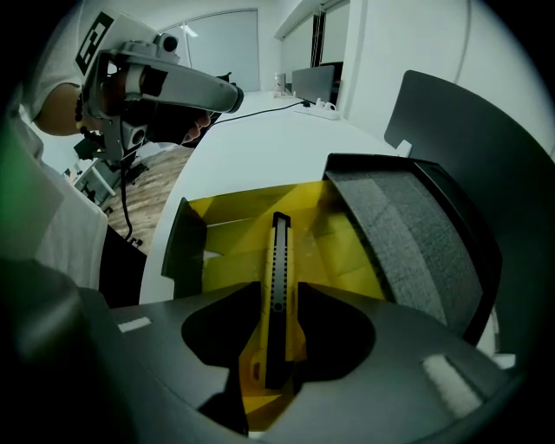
What distance is the spot at [395, 177] from the camera at? Use a full sentence.
Seen from the camera, the spot at [395, 177] lies at a depth of 127 mm.

Tell me if the spot at [368, 181] is nearer to the camera than 77 mm. Write 1 for yes and 0 for no.
0

Give me the range from the camera to the spot at [368, 290]. Use a full sentence.
Relative to the camera, the spot at [368, 290] sits at a depth of 112 mm.

Camera distance of the spot at [211, 149]? Answer in a sentence.
The distance between the camera and the spot at [211, 149] comes out to 295 mm.

Which is farther away in this picture, the spot at [392, 208] or the spot at [324, 277]? Use a full sentence.
Between the spot at [392, 208] and the spot at [324, 277], the more distant from the lens is the spot at [324, 277].

